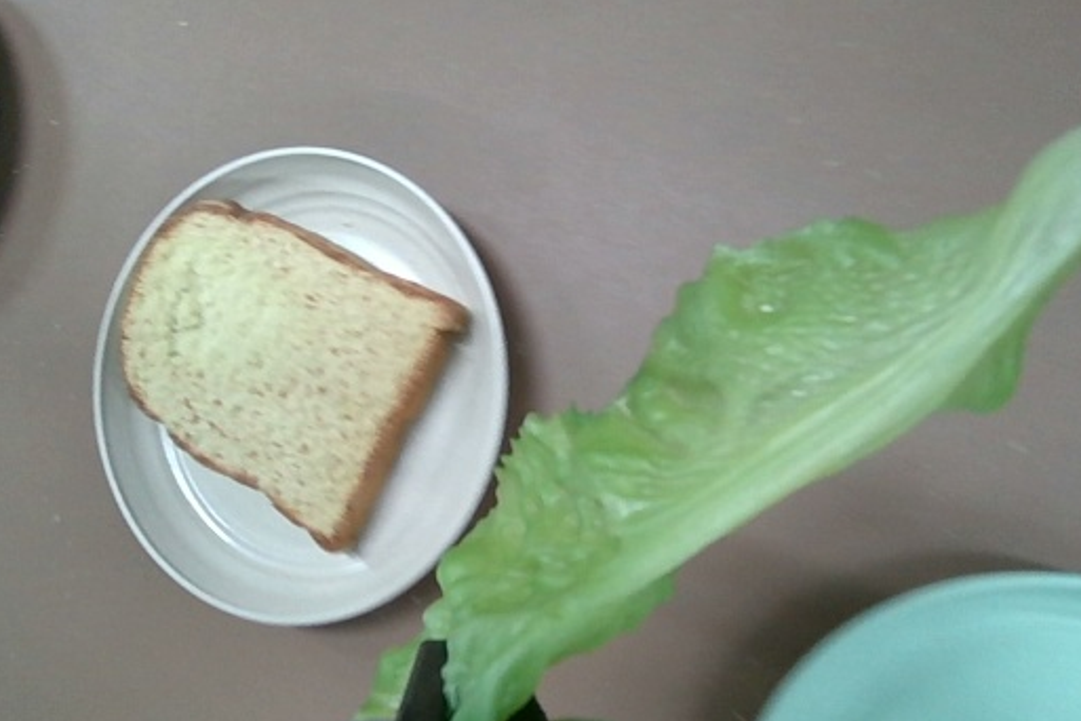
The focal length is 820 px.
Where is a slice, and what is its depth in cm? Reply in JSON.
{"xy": [285, 359], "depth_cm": 34.2}
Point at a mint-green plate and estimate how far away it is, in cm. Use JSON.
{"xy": [1001, 719], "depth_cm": 27.0}
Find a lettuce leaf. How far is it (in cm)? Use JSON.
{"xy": [824, 338], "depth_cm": 12.7}
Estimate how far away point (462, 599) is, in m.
0.136
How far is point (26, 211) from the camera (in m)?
0.422
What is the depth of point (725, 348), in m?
0.134
